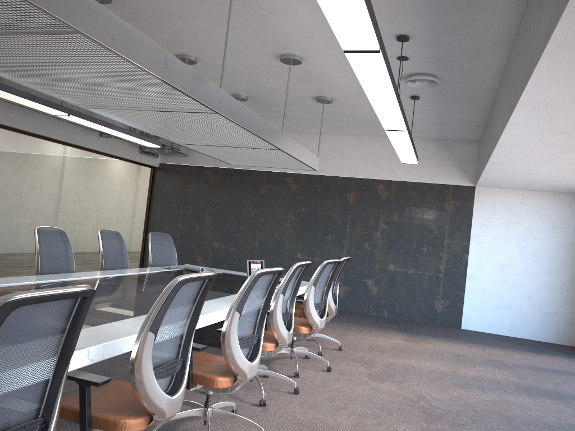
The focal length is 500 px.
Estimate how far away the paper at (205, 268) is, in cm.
646.7
